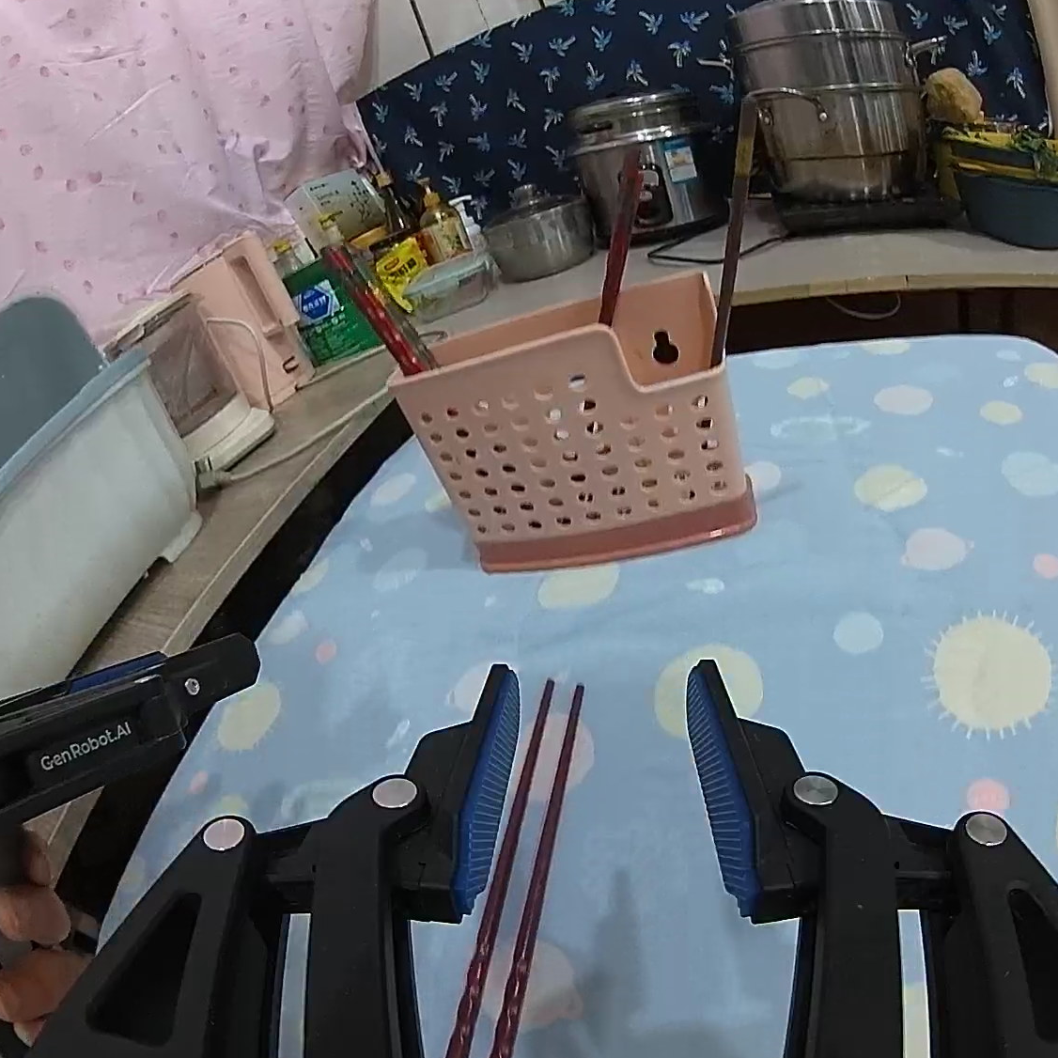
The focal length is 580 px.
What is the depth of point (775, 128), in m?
0.651
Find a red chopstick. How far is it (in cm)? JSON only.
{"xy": [481, 952], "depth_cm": 19.4}
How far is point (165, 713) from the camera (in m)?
0.105
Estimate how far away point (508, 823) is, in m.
0.242
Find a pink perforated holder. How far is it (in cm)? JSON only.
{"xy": [575, 439], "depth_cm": 31.2}
